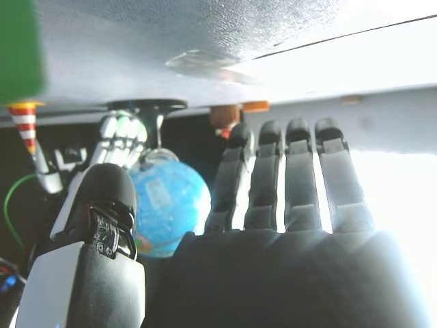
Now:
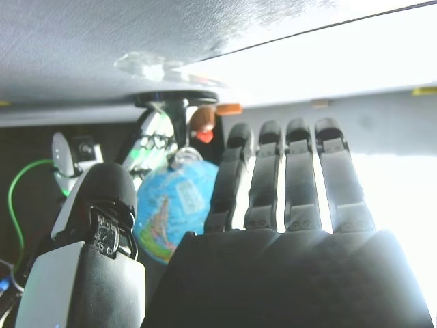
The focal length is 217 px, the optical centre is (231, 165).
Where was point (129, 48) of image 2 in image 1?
[191, 45]
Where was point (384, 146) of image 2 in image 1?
[418, 145]
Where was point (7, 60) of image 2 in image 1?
[62, 60]
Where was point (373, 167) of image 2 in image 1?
[405, 166]
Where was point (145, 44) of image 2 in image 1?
[210, 40]
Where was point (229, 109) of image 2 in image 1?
[256, 106]
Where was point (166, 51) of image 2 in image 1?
[226, 48]
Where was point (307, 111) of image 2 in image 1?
[336, 108]
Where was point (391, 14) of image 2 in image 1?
out of view
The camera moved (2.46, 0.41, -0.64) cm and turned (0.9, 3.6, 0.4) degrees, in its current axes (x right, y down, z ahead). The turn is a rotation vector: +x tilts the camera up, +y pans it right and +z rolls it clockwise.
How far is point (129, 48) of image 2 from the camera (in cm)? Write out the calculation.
In image 1: (191, 45)
Lens distortion: too large to triangulate
Depth by eye ≈ 10.0 cm
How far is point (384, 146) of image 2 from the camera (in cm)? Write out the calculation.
In image 1: (418, 145)
Lens distortion: too large to triangulate
Depth by eye ≈ 45.8 cm
